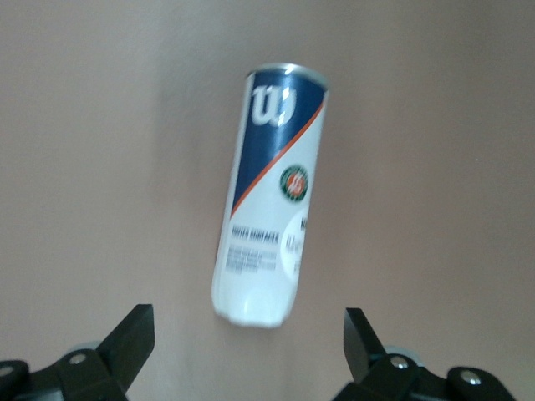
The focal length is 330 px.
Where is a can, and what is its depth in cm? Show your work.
Position in the image: (285, 99)
Endpoints: (248, 325), (291, 63)
Apparent size = √((291 − 248)² + (325 − 63)²) = 266 px
True size ≈ 21.4 cm
Depth = focal length × true size / apparent size = 330 × 21.4 / 266 = 26.5 cm
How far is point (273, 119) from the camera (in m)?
0.258
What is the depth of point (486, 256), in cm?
38.7
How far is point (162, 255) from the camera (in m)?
0.312
